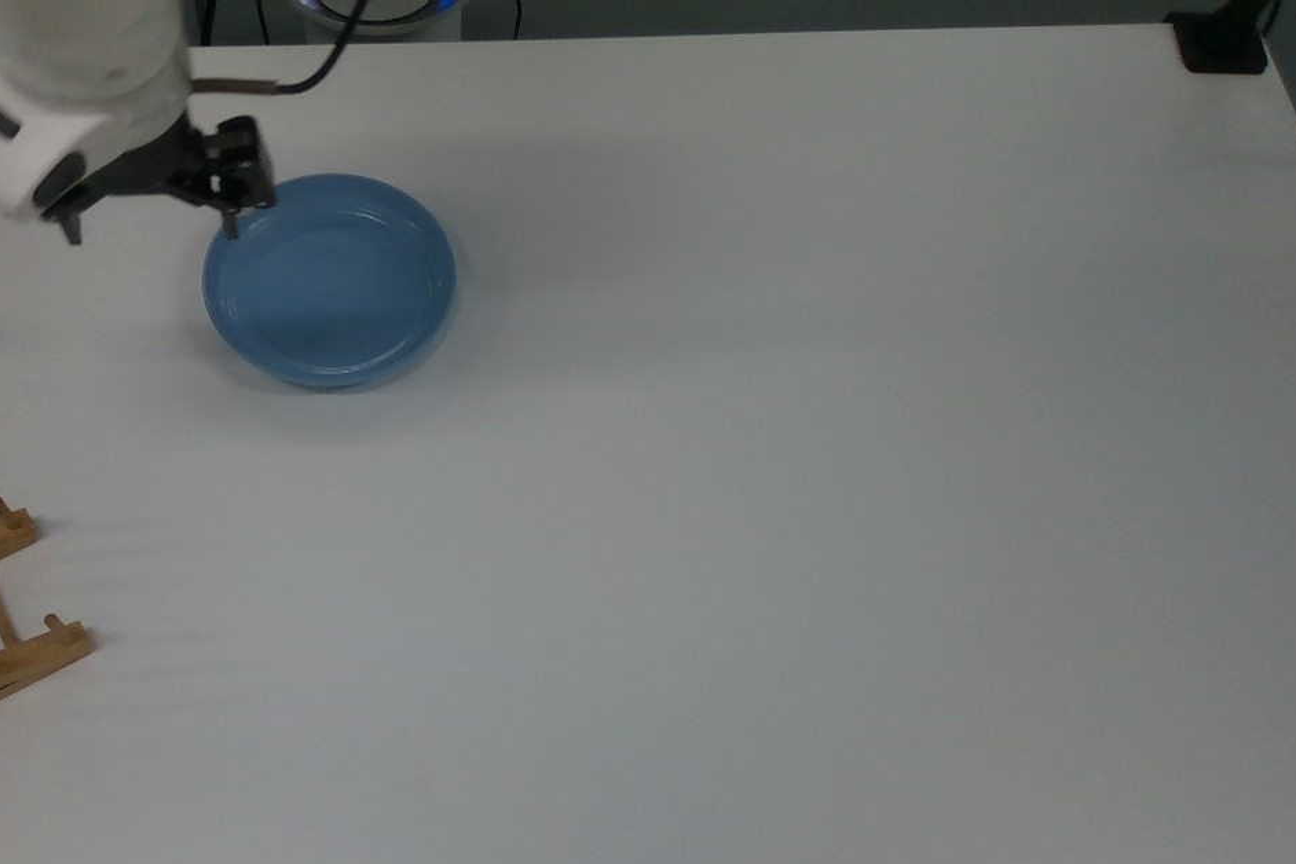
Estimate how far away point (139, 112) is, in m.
0.56
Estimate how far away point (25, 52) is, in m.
0.51
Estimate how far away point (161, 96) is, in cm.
56.3
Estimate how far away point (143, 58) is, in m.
0.53
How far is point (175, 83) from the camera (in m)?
0.57
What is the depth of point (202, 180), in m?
0.70
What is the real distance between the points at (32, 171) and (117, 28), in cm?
8.4
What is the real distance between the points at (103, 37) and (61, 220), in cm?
23.5
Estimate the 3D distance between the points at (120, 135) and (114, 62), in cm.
4.6
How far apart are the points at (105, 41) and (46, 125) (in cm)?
5.8
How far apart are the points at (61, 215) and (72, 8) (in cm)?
24.6
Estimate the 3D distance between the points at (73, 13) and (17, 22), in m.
0.03
